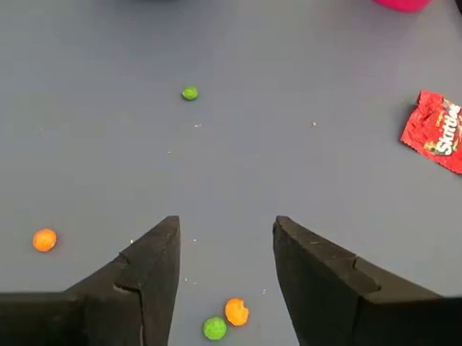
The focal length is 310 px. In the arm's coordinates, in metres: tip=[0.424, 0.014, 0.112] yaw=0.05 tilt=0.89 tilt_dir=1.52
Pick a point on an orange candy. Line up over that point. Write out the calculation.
Orange candy: at (235, 310)
Where the gripper would land: (194, 286)
Offset right in the picture ≈ 0.026 m
Offset up in the picture ≈ -0.014 m
Picture right, in the arm's axes = (cos(yaw), sin(yaw)) = (cos(0.05), sin(0.05)) = (0.999, 0.050)
Picture up, in the arm's axes = (-sin(yaw), cos(yaw)) = (-0.050, 0.999)
Move = offset right × picture right + offset up × picture up = 0.026 × (0.999, 0.050) + (-0.014) × (-0.050, 0.999) = (0.027, -0.013) m
New position = tip + move = (0.424, 0.014) + (0.027, -0.013) = (0.451, 0.001) m
Distance to move = √(0.027² + (-0.013)²) = 0.030 m
Lined up before moving (within 0.02 m)? 0.030 ≥ 0.02, so no
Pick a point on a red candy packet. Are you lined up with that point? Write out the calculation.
Red candy packet: at (445, 130)
Where the gripper would land: (194, 286)
Offset right in the picture ≈ 0.244 m
Offset up in the picture ≈ 0.151 m
Picture right, in the arm's axes = (cos(yaw), sin(yaw)) = (cos(0.05), sin(0.05)) = (0.999, 0.050)
Picture up, in the arm's axes = (-sin(yaw), cos(yaw)) = (-0.050, 0.999)
Move = offset right × picture right + offset up × picture up = 0.244 × (0.999, 0.050) + 0.151 × (-0.050, 0.999) = (0.236, 0.163) m
New position = tip + move = (0.424, 0.014) + (0.236, 0.163) = (0.660, 0.177) m
Distance to move = √(0.236² + 0.163²) = 0.287 m
Lined up (within 0.02 m)? 0.287 ≥ 0.02, so no
